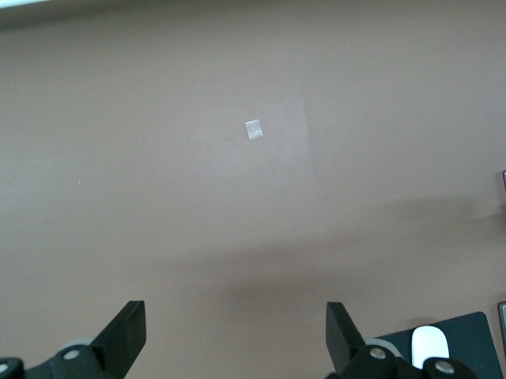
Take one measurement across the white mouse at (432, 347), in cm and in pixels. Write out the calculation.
Physical span: about 5.9 cm
Opposite edges: (411, 347), (447, 347)
Span in pixels = 447 - 411 = 36 px
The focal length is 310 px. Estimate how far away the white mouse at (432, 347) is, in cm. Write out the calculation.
Distance = focal length * physical span / span in pixels = 310 * 5.9 / 36 = 50.8 cm
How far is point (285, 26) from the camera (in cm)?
52.0
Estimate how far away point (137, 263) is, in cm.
54.9
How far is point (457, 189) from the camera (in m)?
0.520
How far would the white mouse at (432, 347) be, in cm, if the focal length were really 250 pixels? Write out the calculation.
Distance = focal length * physical span / span in pixels = 250 * 5.9 / 36 = 41.0 cm
